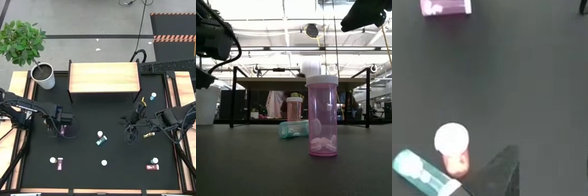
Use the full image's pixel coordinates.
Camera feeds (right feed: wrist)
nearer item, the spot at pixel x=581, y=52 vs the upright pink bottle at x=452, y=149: the upright pink bottle at x=452, y=149
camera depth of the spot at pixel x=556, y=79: 38.5 centimetres
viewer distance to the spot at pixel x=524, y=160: 32.6 centimetres
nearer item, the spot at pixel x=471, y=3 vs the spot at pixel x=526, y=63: the spot at pixel x=526, y=63
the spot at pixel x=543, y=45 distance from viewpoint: 41.5 centimetres
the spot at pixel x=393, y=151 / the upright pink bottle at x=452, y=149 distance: 8.8 centimetres
